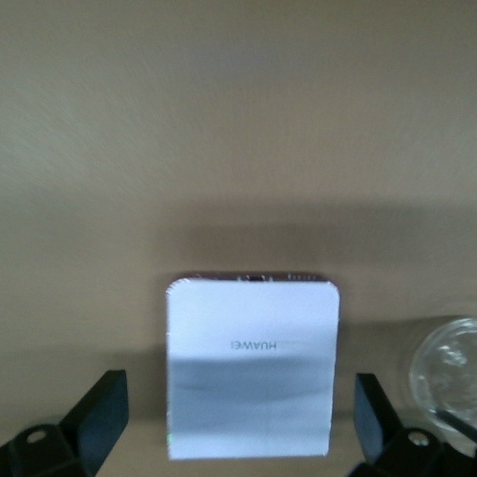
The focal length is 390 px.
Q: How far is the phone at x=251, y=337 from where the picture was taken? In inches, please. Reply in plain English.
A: The camera is separated from the phone at x=251, y=337 by 7.1 inches.
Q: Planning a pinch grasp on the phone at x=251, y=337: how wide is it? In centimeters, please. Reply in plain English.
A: The phone at x=251, y=337 measures 7.8 centimeters across.
